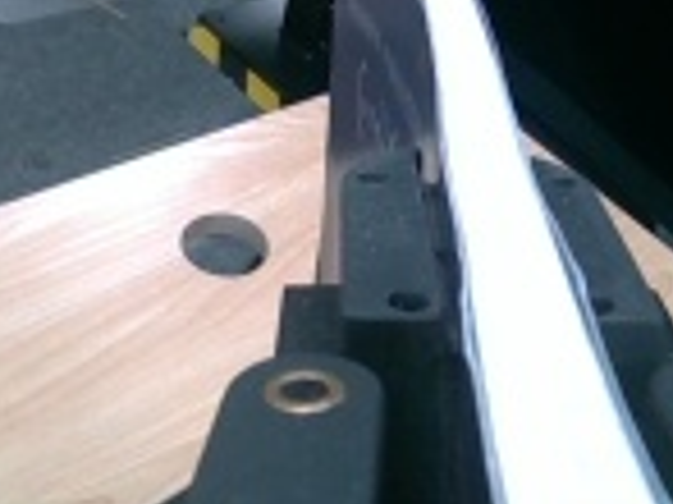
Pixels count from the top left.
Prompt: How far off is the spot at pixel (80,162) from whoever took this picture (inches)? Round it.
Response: 58in

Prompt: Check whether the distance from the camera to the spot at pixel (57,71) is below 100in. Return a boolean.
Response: true

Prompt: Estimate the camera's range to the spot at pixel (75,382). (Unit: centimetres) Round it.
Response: 48cm

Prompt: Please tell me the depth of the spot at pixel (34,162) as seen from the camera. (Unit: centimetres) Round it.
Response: 144cm

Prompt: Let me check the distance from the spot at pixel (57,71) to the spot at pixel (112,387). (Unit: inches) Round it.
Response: 48in

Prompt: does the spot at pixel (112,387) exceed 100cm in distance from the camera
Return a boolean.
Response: false

